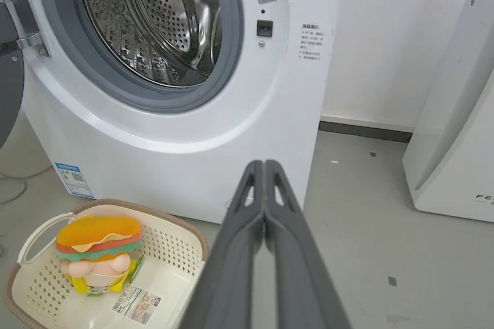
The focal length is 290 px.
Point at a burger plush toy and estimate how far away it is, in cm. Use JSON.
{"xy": [95, 241], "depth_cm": 50.0}
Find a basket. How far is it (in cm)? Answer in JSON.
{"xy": [113, 328], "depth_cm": 51.9}
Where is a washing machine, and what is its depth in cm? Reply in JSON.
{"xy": [160, 42], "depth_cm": 82.8}
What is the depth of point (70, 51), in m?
0.503
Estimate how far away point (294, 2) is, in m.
0.359
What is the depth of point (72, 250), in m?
0.488
